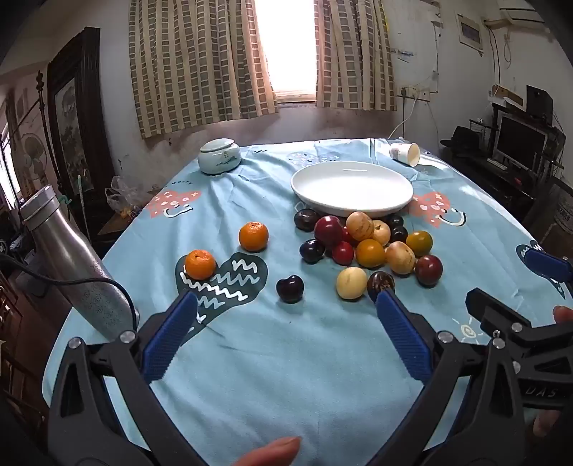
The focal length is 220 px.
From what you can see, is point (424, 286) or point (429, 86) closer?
point (424, 286)

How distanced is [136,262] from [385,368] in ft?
1.310

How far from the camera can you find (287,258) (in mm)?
318

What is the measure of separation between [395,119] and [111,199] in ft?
5.902

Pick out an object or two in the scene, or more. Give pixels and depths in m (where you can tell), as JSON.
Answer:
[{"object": "lone dark cherry-like fruit", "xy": [289, 289], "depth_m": 0.248}, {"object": "lidded ceramic jar", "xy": [219, 156], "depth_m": 0.599}, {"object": "tipped paper cup", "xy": [407, 153], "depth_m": 0.545}, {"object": "metal bottle", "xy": [68, 262]}]

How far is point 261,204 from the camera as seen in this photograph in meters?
0.448

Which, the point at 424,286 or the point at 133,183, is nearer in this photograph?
the point at 424,286

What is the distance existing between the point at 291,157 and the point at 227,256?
0.438m

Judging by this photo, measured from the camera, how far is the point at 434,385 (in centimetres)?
4.1

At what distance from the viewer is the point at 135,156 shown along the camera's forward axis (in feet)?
4.052

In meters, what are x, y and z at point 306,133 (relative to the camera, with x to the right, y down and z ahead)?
(0.121, -0.550, 1.216)

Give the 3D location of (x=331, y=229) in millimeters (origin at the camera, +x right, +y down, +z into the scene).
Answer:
(59, 4, 284)

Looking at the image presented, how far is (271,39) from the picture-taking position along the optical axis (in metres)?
0.885

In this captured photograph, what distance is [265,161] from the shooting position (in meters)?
0.663

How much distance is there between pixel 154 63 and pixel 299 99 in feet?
3.016

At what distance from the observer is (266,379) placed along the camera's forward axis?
0.571 feet

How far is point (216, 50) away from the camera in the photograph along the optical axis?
836mm

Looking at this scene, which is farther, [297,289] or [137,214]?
[137,214]
